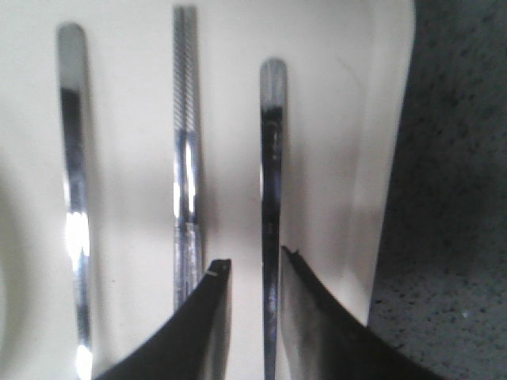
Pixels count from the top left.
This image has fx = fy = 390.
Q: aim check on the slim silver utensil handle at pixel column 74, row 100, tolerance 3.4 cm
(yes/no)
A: No.
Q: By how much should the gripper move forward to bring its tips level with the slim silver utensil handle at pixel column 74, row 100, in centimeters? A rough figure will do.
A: 5
